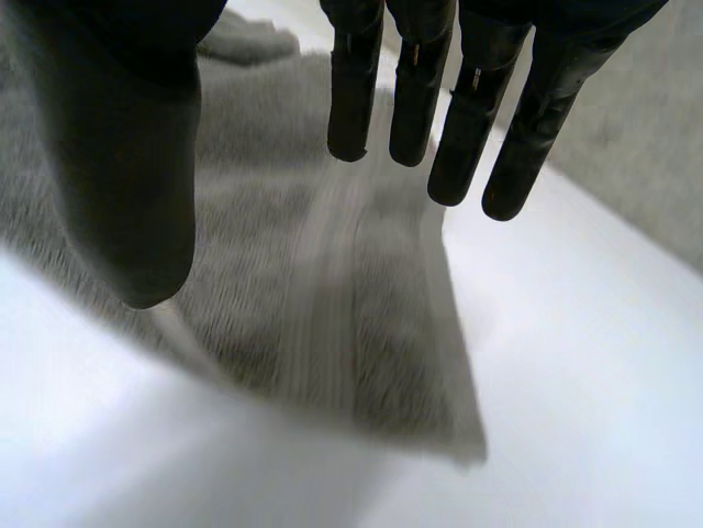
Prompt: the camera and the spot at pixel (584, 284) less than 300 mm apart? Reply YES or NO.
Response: NO

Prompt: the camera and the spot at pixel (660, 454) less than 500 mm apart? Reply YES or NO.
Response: YES

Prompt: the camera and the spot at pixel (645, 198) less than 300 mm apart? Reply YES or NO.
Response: NO

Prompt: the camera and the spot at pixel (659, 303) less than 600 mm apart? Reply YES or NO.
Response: YES

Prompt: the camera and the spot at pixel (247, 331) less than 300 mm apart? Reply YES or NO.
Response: YES

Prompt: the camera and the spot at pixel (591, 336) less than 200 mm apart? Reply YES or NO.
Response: NO

